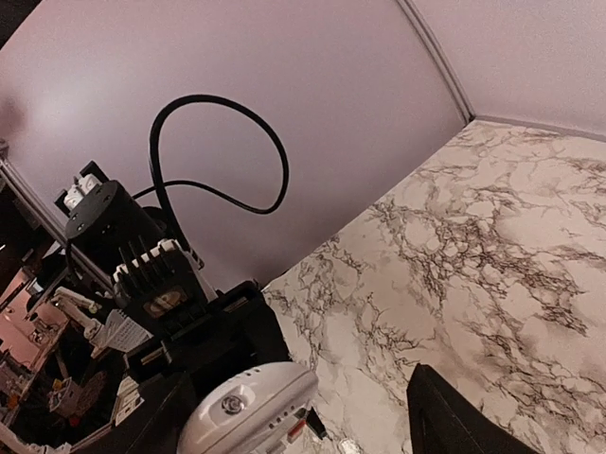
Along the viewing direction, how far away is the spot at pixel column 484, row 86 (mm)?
647 mm

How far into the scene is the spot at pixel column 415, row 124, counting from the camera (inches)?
30.1 in

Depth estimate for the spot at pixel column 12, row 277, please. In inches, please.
114.6 in

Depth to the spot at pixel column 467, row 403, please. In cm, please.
6.7 cm

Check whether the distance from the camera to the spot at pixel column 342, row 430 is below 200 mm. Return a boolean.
false

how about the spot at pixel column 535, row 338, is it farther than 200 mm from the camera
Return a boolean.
true

